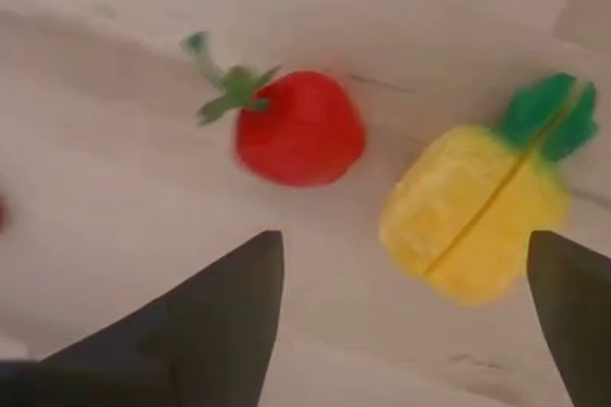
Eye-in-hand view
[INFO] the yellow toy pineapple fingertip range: 42 mm
